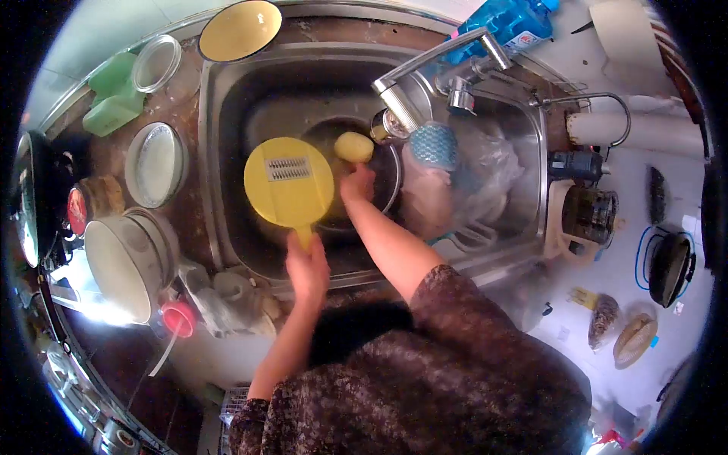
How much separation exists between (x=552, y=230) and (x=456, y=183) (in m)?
0.343

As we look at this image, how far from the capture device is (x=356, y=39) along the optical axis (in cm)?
32.4

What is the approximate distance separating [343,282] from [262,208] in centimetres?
18.6

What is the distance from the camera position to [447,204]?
42.4cm

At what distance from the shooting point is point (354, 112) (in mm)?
460

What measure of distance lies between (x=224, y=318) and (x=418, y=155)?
17.32 inches

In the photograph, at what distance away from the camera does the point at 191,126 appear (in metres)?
0.277

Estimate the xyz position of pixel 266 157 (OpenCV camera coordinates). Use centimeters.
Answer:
(-16.5, -9.9, 35.8)

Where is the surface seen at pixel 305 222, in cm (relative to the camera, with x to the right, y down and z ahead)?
(-9.5, 1.0, 36.9)

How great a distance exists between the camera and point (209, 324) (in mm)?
294

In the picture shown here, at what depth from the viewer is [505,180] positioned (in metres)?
0.465

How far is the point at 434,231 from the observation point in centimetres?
43.3

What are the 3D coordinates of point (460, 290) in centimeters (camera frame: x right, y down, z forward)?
(10.5, 8.1, 23.1)

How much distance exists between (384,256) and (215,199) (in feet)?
0.917

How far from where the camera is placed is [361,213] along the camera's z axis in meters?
0.389

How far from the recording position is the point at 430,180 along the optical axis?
0.404 m
